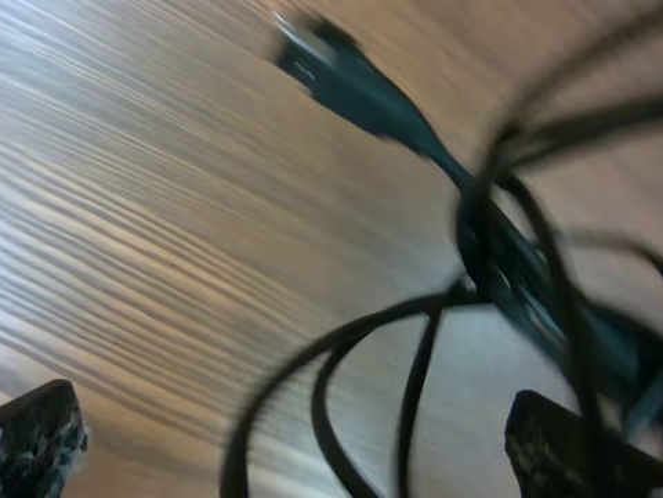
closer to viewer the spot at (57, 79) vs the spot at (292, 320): The spot at (57, 79)
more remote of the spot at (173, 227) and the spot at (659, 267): The spot at (659, 267)
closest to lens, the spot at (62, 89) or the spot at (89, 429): The spot at (62, 89)
